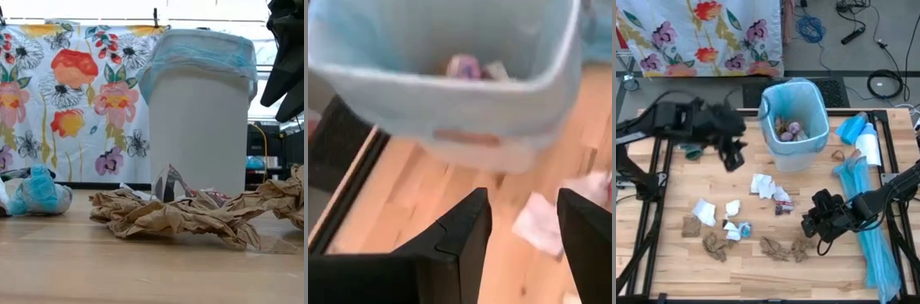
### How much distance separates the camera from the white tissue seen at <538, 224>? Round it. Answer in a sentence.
The camera's distance to the white tissue seen at <538, 224> comes out to 16 in.

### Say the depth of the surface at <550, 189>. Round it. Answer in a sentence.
From the lens, the surface at <550, 189> is about 17 in away.

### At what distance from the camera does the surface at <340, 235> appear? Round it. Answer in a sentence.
By my estimate, the surface at <340, 235> is 19 in from the camera.

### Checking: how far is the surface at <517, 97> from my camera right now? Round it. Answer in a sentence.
The camera is separated from the surface at <517, 97> by 7 in.

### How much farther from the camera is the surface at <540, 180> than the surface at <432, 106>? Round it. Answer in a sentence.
Subtracting the depth of the surface at <432, 106> from that of the surface at <540, 180> gives 9 in.

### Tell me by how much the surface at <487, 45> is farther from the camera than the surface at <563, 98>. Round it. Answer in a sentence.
How much farther the surface at <487, 45> is than the surface at <563, 98> from the camera: 6 in.

